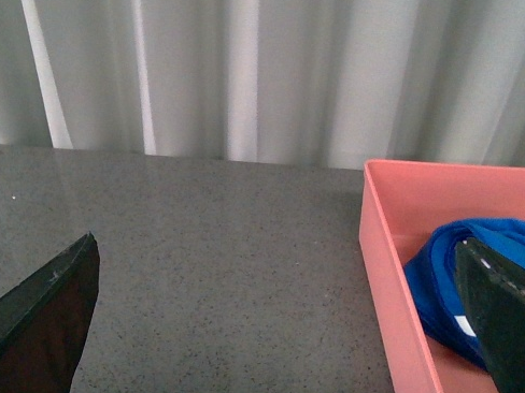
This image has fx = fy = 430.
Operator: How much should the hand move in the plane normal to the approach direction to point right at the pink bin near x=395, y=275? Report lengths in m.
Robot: right by 0.124 meters, down by 0.192 meters
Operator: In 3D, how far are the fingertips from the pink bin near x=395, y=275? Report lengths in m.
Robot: 0.288 meters
